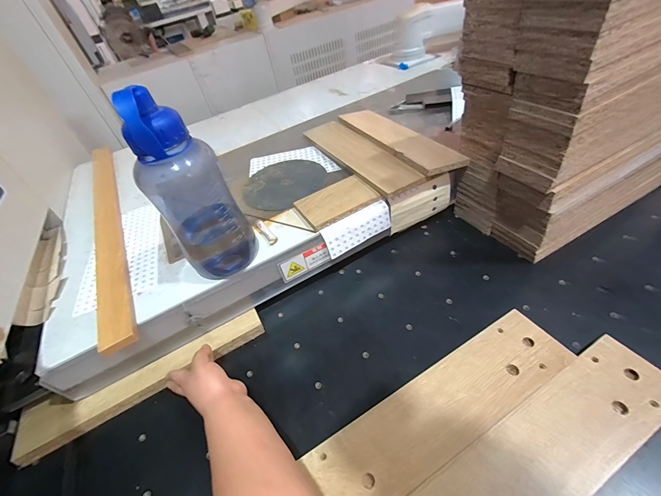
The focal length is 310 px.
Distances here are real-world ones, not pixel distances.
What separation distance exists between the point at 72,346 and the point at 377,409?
443mm

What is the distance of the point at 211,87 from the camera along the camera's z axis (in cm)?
195.8

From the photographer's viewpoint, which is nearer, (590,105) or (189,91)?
(590,105)

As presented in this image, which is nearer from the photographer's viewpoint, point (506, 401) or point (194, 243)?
point (506, 401)

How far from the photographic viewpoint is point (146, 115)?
0.340m

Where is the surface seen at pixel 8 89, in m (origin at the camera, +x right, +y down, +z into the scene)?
(-0.802, -0.394, 0.773)

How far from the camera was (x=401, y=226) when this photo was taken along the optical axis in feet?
1.969

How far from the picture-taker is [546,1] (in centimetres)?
34.0

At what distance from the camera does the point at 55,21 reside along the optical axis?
4.784ft

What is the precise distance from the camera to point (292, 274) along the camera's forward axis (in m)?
0.537

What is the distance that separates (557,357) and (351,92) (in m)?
0.840

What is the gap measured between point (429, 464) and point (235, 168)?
682 mm

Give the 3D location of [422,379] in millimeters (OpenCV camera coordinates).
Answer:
(121, 173, 409)

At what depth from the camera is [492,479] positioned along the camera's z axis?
32.8cm

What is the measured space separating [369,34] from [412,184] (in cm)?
205.0

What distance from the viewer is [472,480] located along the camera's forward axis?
331 mm

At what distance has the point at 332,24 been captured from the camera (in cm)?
225.9

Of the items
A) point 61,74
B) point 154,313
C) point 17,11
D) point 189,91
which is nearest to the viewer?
point 154,313

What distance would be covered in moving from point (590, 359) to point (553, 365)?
0.153ft

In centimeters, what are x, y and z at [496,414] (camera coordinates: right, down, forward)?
(19.7, 19.7, 36.7)

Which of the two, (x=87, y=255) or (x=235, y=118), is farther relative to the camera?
(x=235, y=118)

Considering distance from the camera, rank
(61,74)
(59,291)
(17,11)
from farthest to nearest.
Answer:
(61,74) > (17,11) > (59,291)

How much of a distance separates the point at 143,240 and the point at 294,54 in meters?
1.980
